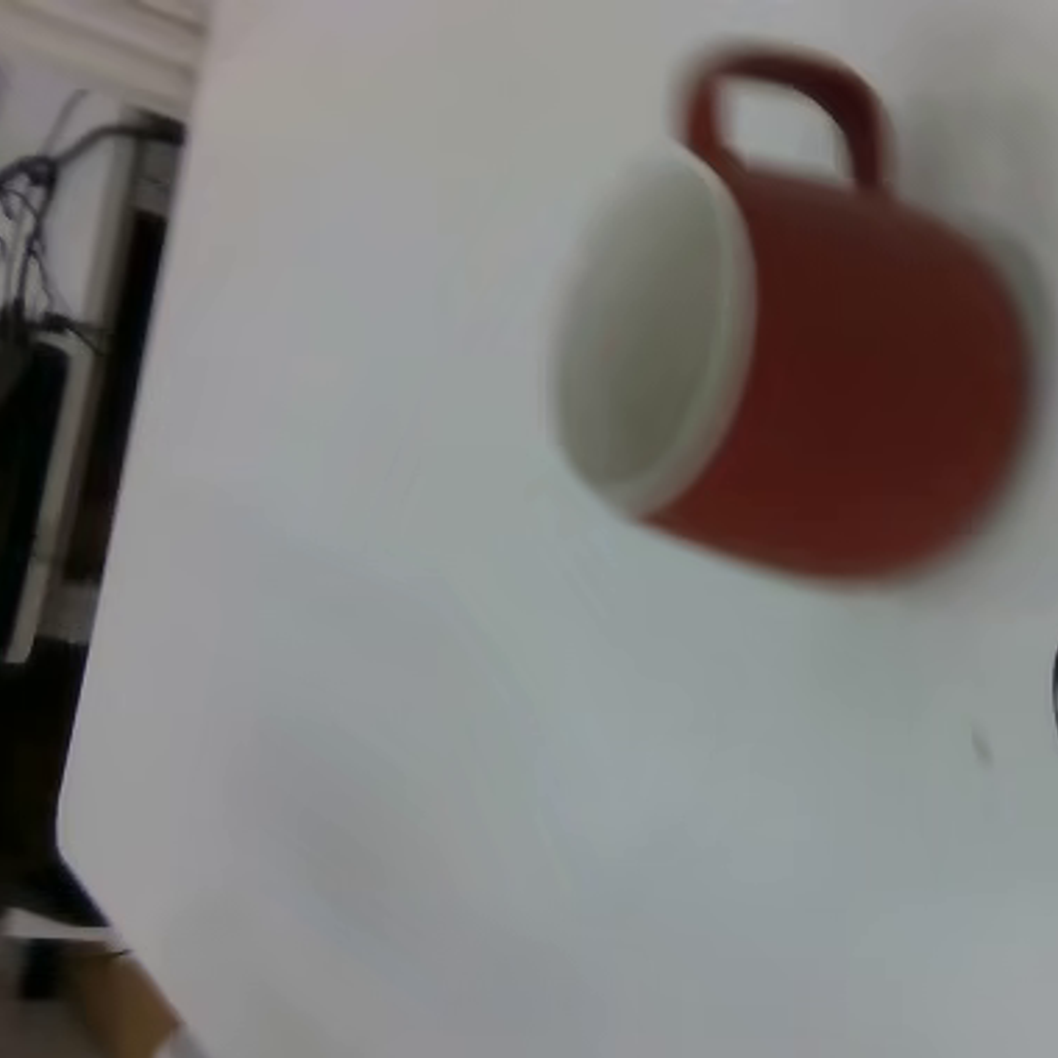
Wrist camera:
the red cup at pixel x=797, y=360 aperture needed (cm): 11
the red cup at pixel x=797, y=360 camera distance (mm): 356
